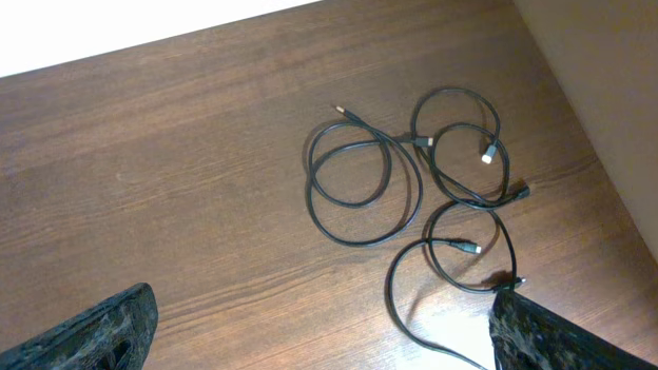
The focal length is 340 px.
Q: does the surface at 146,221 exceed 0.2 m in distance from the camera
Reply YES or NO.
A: YES
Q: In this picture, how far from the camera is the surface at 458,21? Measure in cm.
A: 59.3
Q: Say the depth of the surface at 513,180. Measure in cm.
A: 53.4
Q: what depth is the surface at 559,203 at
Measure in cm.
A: 53.4
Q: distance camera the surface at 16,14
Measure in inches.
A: 16.2
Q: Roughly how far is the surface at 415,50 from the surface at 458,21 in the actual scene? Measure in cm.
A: 10.2
